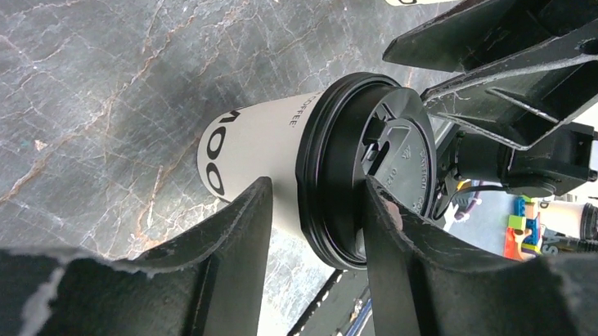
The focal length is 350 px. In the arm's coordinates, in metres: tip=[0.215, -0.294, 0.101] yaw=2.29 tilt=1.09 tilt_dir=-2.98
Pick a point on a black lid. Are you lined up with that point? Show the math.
Black lid: pixel (368, 137)
Spot straight below the gripper: (205, 169)
Error right in the image ≈ 0.007 m
Error up in the image ≈ 0.020 m
Image right, in the arm's axes = (cos(yaw), sin(yaw)) = (cos(2.29), sin(2.29)) = (-0.659, 0.752)
Image up, in the arm's axes = (-sin(yaw), cos(yaw)) = (-0.752, -0.659)
Move = error right · image right + error up · image up = 0.007 · (-0.659, 0.752) + 0.020 · (-0.752, -0.659) = (-0.020, -0.008) m
New position = tip + move = (0.215, -0.294) + (-0.020, -0.008) = (0.195, -0.302) m
Length of the move = √((-0.020)² + (-0.008)²) = 0.022 m
Lined up (within 0.02 m)? 0.022 ≥ 0.02, so no
